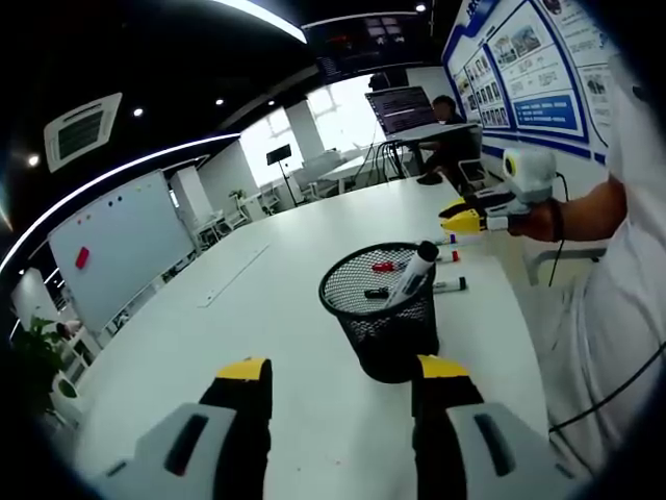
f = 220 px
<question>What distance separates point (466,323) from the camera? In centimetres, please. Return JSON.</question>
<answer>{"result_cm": 19.3}</answer>
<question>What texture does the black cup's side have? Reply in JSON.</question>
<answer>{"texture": "wire mesh"}</answer>
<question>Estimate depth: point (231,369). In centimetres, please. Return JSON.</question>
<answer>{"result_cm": 8.7}</answer>
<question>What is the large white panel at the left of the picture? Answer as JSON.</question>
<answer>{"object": "whiteboard"}</answer>
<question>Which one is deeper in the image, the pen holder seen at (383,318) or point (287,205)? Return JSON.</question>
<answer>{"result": "point (287,205)"}</answer>
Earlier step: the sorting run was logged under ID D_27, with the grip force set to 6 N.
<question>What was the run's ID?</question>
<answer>The run was logged under ID D_27.</answer>
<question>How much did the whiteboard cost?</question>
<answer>Can't tell from the photo.</answer>
